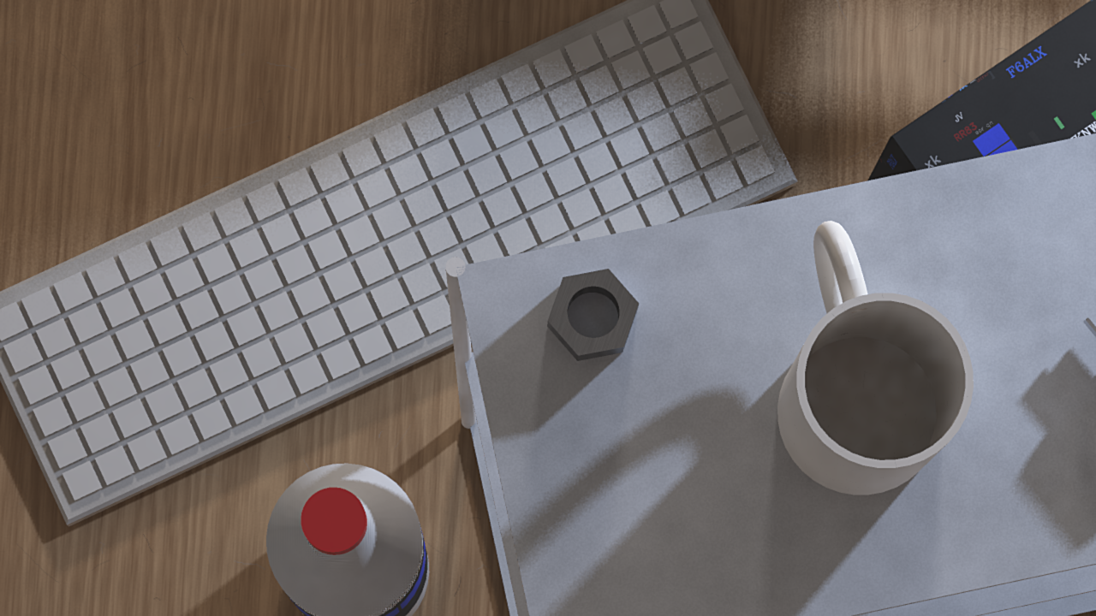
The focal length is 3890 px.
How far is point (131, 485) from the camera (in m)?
2.08
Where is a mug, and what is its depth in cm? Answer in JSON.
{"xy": [871, 381], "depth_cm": 155.3}
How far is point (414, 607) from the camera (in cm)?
205.4
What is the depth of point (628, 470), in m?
1.55
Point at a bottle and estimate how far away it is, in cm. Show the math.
Location: (348, 544)
Edge pixels: (266, 539), (423, 539)
Span in pixels = 423 - 266 = 157 px
True span ~ 7.6 cm
Depth = focal length * true span / span in pixels = 3890 * 7.6 / 157 = 188.3 cm
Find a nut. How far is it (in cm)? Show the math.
Location: (606, 288)
Edge pixels: (577, 359), (608, 269)
Span in pixels = sqrt((608 - 577)**2 + (359 - 269)**2) = 95 px
True span ~ 3.8 cm
Depth = focal length * true span / span in pixels = 3890 * 3.8 / 95 = 155.6 cm
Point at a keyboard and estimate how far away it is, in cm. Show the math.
Location: (370, 246)
Edge pixels: (17, 417), (744, 75)
Span in pixels = sqrt((744 - 17)**2 + (417 - 75)**2) = 803 px
True span ~ 43.3 cm
Depth = focal length * true span / span in pixels = 3890 * 43.3 / 803 = 209.8 cm
